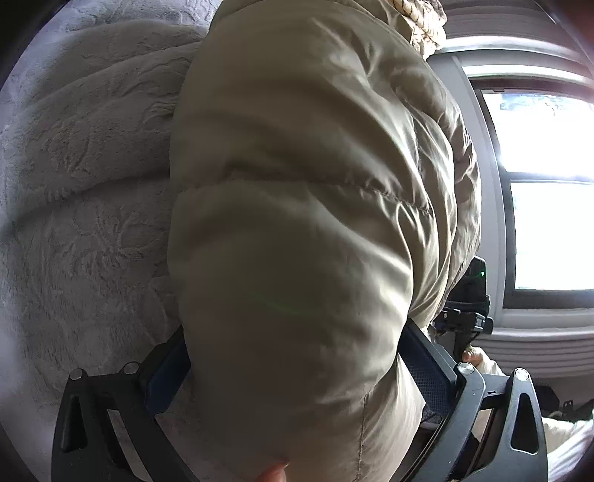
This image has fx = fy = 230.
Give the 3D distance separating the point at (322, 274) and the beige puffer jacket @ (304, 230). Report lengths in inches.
~0.5 in

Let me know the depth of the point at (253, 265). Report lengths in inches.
Maybe 2.6 in.

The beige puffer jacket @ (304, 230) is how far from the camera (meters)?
It's about 0.064 m away.

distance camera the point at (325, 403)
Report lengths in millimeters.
That's 72 mm.

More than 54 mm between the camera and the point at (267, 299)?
yes

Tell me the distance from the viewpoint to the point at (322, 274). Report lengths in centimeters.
The camera is 6.6 cm from the point at (322, 274).

